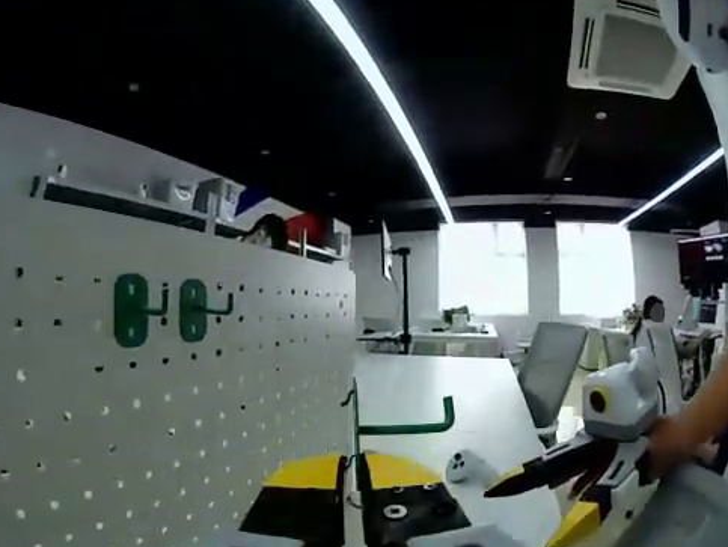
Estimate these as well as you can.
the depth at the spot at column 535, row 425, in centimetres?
92.3cm
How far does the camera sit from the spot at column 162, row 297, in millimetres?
177mm
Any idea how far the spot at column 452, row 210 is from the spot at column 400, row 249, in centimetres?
359.7cm
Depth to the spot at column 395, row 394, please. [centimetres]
109.5cm
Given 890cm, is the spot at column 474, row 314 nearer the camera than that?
yes
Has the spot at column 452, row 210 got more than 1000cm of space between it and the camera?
no
